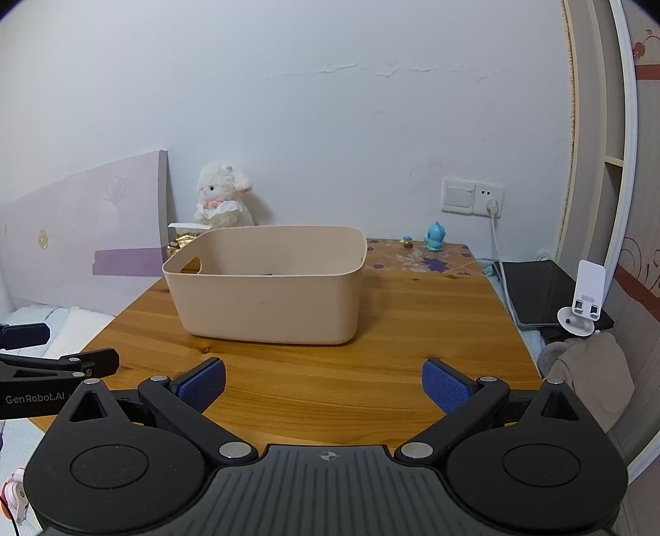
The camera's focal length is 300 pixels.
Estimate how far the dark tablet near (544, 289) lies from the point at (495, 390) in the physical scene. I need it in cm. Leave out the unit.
71.9
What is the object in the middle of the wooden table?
A beige plastic storage bin
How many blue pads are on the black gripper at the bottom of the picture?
Two
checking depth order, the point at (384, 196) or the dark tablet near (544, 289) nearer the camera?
dark tablet near (544, 289)
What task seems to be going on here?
Possibly tidying items into a bin
